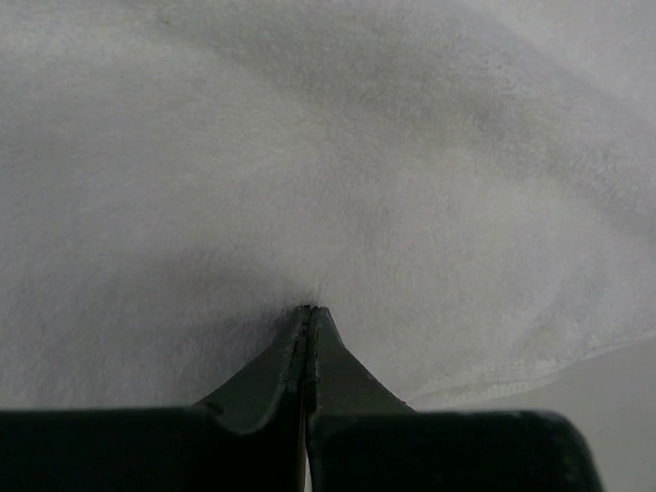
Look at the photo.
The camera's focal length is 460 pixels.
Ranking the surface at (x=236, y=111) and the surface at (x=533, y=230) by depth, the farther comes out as the surface at (x=533, y=230).
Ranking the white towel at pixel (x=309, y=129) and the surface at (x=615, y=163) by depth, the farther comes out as the surface at (x=615, y=163).
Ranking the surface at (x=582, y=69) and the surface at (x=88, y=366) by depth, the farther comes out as the surface at (x=582, y=69).
